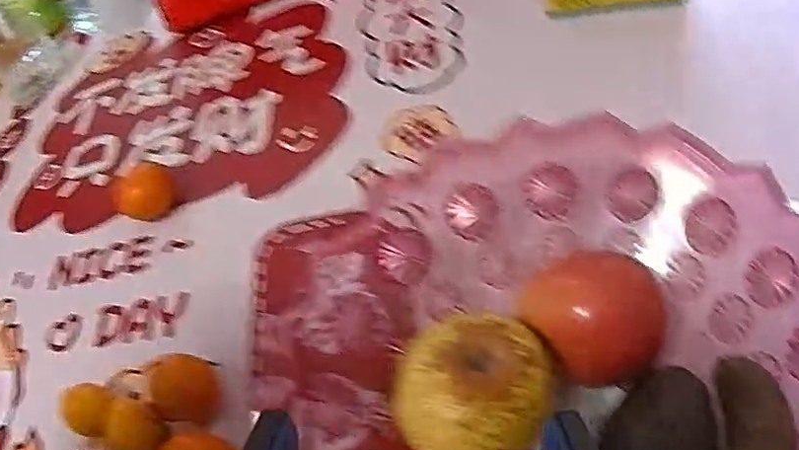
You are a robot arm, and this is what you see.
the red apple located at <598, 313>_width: 2 inches
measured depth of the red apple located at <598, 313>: 10 inches
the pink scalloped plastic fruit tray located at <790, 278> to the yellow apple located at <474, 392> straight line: 6 inches
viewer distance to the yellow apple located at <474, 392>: 9 inches
